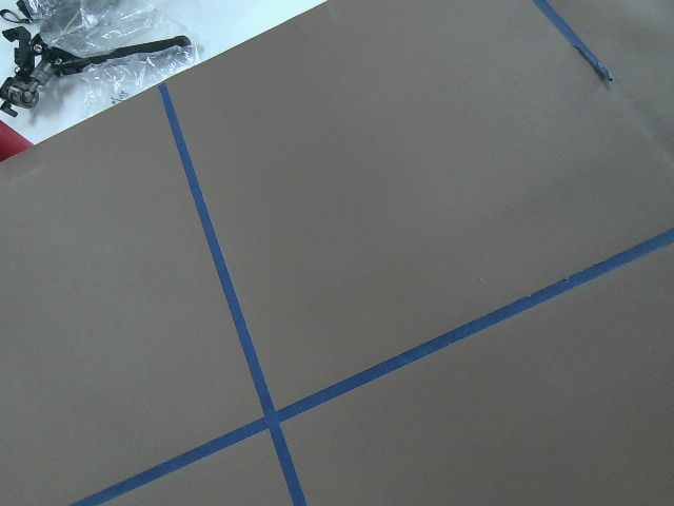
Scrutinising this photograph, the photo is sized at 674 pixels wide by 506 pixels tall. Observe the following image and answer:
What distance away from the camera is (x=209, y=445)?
1.354 ft

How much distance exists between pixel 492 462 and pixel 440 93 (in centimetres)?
33.8

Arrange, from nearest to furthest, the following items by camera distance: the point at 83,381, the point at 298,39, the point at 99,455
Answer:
the point at 99,455
the point at 83,381
the point at 298,39

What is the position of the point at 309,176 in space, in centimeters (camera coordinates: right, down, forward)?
(-2.8, -7.8, 48.3)

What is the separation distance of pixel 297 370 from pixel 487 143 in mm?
269

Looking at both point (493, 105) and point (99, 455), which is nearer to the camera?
point (99, 455)

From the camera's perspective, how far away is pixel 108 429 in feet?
1.426

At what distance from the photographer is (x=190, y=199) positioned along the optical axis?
0.502 meters

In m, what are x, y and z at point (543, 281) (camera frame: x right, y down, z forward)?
(0.170, 0.022, 0.404)

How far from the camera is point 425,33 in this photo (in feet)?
1.687

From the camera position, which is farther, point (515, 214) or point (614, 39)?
point (614, 39)

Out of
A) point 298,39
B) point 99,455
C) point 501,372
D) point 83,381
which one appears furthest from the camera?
point 298,39

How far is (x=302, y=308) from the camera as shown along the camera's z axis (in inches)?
17.25

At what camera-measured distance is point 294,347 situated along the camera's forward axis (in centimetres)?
42.8

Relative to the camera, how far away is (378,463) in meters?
0.382

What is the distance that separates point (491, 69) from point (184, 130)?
0.326 meters

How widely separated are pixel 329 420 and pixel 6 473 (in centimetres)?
30.1

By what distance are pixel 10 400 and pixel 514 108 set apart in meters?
0.554

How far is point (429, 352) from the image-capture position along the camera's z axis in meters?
0.403

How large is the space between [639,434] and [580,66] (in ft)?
1.079

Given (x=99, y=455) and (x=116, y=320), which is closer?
(x=99, y=455)

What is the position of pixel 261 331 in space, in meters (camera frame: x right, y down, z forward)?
(-0.068, 0.068, 0.438)

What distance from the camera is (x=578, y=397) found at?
1.213 ft
